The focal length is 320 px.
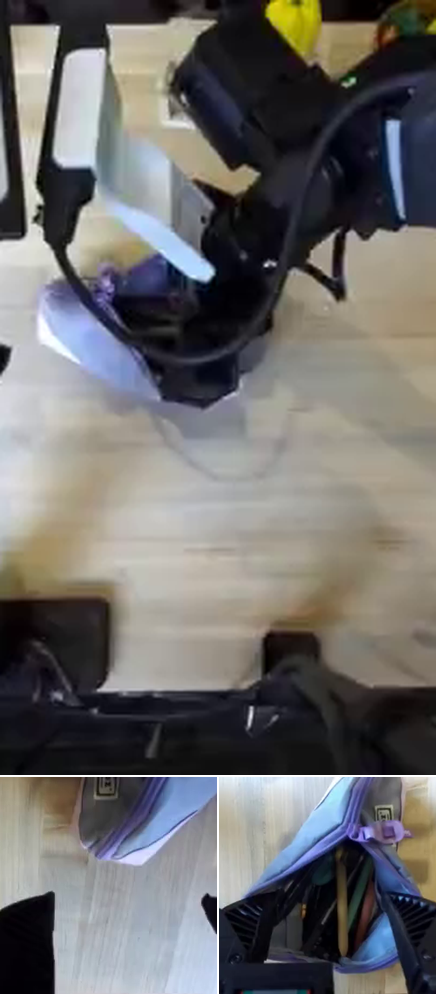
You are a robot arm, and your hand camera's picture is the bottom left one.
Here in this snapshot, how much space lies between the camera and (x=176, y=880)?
29.4 centimetres

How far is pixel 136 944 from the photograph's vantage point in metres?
0.313

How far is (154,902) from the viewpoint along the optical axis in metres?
0.301

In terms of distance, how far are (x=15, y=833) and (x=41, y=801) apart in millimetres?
40

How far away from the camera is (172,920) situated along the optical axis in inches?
11.95

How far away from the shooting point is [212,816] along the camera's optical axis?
0.278m

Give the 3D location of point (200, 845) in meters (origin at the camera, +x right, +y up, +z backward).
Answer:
(0.076, 0.034, -0.285)

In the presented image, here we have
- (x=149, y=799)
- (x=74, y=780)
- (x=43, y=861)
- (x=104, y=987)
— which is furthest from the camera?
(x=104, y=987)

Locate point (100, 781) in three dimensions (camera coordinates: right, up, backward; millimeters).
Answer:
(-6, 69, -214)

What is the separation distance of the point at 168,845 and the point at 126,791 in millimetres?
91

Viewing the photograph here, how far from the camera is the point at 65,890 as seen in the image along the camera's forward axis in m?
0.307

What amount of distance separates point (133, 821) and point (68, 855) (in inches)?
4.10

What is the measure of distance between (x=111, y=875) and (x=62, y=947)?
3.57 inches

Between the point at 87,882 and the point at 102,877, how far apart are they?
0.015 meters

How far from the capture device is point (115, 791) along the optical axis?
0.695 ft

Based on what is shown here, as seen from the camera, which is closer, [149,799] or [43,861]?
[149,799]

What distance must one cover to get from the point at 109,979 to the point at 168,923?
83 mm

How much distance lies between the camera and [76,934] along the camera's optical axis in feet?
1.038

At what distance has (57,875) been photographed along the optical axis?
0.994ft

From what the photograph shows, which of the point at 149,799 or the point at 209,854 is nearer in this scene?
the point at 149,799

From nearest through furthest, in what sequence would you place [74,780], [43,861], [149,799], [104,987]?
1. [149,799]
2. [74,780]
3. [43,861]
4. [104,987]

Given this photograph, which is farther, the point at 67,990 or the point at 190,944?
the point at 67,990

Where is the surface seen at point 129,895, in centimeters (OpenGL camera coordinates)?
(1.9, -0.9, -30.1)
